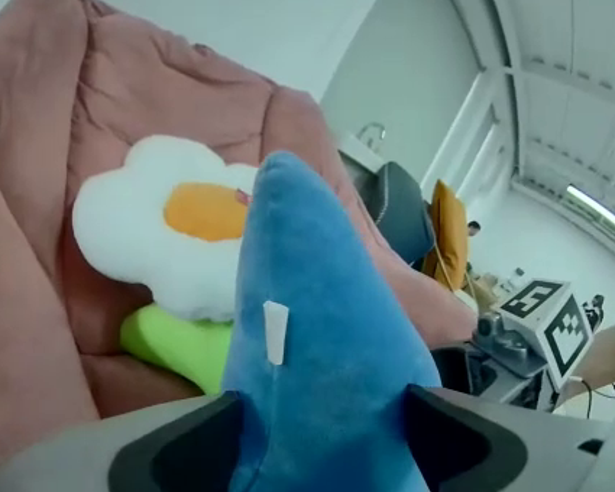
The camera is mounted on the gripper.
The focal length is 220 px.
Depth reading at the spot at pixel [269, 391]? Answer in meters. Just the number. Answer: 0.086
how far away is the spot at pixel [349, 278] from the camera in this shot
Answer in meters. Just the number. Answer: 0.100
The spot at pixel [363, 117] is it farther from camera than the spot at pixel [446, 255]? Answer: Yes.
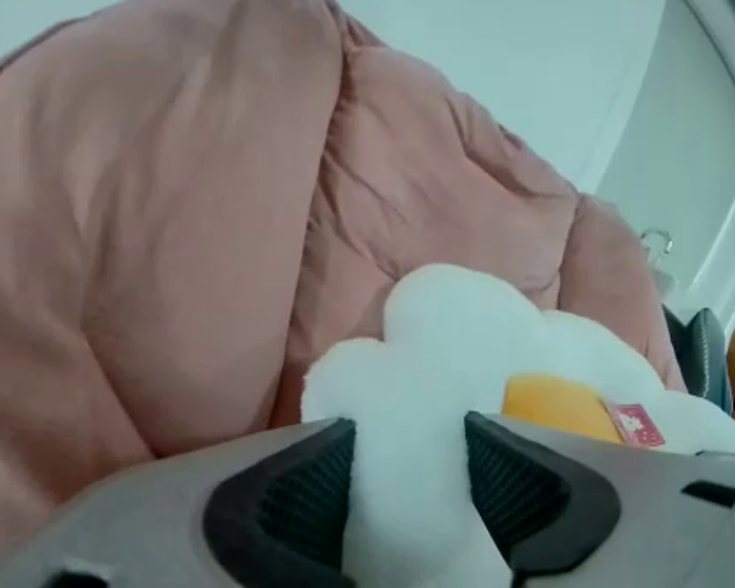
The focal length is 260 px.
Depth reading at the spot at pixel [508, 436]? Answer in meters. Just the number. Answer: 0.083
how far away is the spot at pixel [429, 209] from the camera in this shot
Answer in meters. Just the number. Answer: 0.209
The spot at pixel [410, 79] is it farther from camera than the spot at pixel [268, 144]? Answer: Yes.
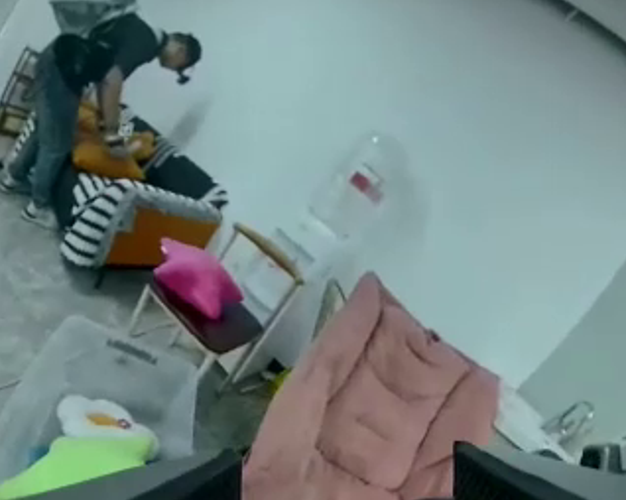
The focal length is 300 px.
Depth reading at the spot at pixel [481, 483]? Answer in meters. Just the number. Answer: 0.056
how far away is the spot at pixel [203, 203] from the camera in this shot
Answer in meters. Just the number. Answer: 1.623
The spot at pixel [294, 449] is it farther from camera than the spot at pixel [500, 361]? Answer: No.
